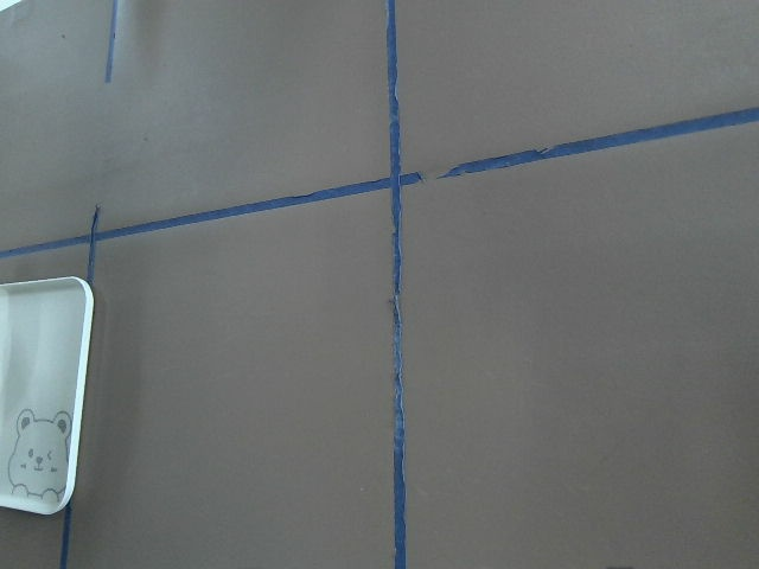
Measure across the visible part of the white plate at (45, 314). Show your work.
Actual span ~ 27.1 cm
Edges: (46, 280), (46, 513)
Apparent span = 513 - 280 = 233 px
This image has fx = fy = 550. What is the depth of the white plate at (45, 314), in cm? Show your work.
Depth = focal length * actual span / apparent span = 550 * 27.1 / 233 = 64.0 cm
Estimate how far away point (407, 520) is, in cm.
43.6
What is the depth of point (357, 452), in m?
0.465
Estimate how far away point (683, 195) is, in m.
0.390
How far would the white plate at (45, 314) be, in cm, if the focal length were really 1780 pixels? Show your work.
Depth = focal length * actual span / apparent span = 1780 * 27.1 / 233 = 207.0 cm
